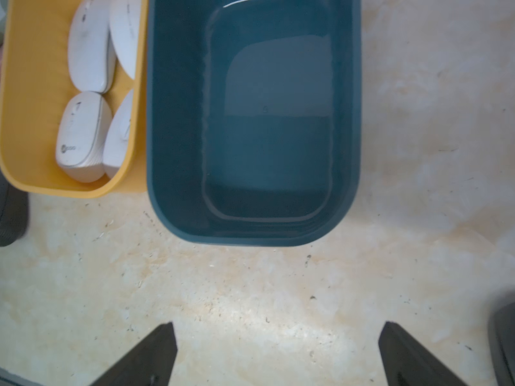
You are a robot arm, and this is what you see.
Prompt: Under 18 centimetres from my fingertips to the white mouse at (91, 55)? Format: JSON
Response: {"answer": false}

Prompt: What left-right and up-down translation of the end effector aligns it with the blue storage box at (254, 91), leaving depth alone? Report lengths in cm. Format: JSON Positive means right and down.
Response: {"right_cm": -2.7, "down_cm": -8.4}

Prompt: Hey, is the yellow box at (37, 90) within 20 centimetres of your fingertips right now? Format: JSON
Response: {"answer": false}

